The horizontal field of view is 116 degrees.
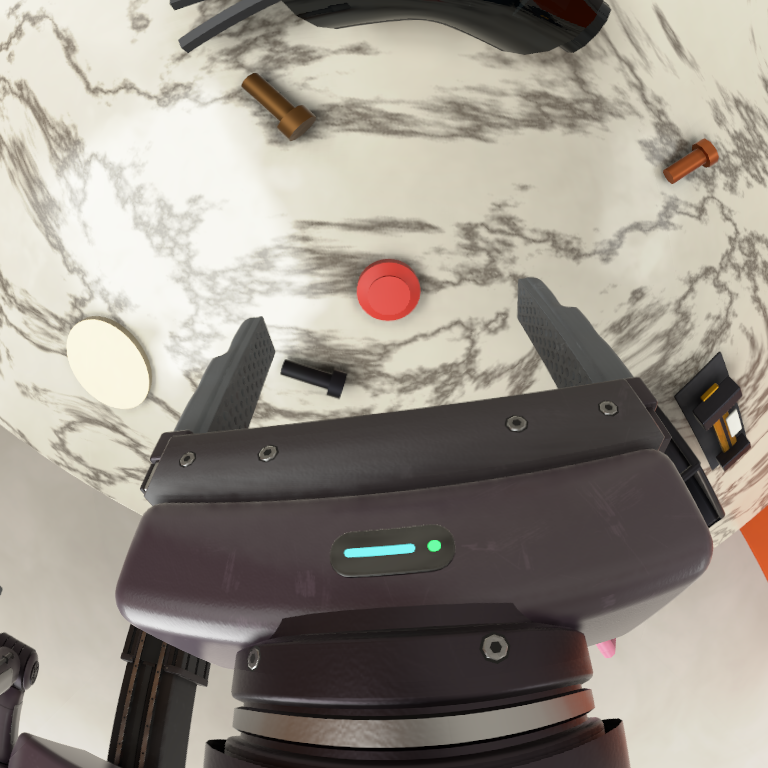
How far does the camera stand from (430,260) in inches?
9.04

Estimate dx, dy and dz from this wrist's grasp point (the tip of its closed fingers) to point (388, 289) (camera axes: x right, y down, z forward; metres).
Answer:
(0.000, -0.027, 0.065)

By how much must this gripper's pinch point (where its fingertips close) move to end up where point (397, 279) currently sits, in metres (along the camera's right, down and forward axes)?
(0.005, -0.033, 0.061)

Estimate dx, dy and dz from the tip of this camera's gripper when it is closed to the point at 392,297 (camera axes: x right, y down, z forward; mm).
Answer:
(2, -23, 68)

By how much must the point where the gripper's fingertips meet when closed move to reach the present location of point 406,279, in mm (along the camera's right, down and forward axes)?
(10, -34, 64)

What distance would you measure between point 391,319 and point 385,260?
39 millimetres

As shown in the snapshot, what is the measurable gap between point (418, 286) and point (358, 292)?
38 millimetres

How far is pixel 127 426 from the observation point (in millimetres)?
306

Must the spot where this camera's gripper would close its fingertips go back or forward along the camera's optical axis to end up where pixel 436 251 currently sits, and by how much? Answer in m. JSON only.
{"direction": "forward", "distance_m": 0.065}

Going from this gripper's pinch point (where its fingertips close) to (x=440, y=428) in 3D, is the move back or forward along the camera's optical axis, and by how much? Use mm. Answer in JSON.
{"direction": "back", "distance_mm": 88}

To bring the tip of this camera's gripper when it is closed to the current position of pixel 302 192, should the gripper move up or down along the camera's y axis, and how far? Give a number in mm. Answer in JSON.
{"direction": "up", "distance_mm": 83}

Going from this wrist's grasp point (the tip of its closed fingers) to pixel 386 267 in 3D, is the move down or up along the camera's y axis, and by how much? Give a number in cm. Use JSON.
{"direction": "up", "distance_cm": 4.0}

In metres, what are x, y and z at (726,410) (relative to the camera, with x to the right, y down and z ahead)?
(0.339, 0.026, 0.267)

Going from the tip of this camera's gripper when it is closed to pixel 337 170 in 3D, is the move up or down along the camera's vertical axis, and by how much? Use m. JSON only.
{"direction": "up", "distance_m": 0.094}

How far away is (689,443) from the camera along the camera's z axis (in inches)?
13.65

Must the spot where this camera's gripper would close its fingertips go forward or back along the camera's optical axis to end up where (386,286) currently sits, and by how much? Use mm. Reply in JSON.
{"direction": "forward", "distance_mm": 64}

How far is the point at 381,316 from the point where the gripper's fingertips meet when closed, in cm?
8.1

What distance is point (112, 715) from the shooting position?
2.082ft

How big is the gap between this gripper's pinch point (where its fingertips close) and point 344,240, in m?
0.087

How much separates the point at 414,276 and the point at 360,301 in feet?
0.123
